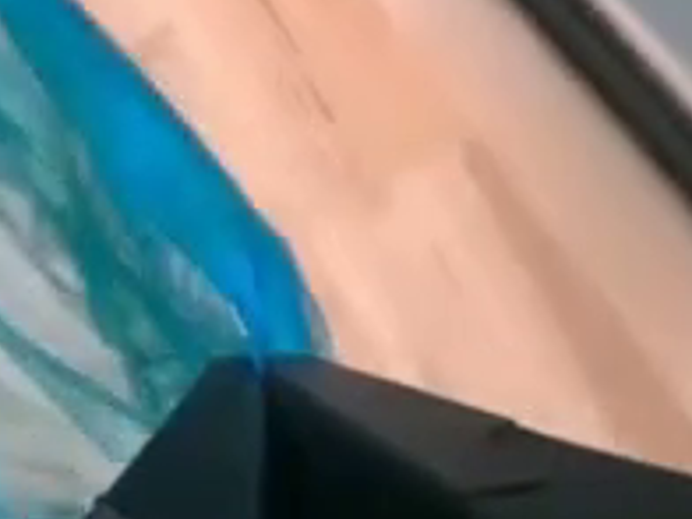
- further back: the spot at pixel (538, 407) or the spot at pixel (577, 65): the spot at pixel (577, 65)
- true distance the spot at pixel (538, 407) to the spot at pixel (439, 153): 0.118 m
- the spot at pixel (291, 97) distance from the spot at pixel (640, 139): 0.147 m
- the spot at pixel (291, 97) z-depth: 0.509 m
- the spot at pixel (354, 160) z distance from camera: 0.494 m
- line length the spot at pixel (541, 61) to the spot at pixel (577, 65): 0.015 m
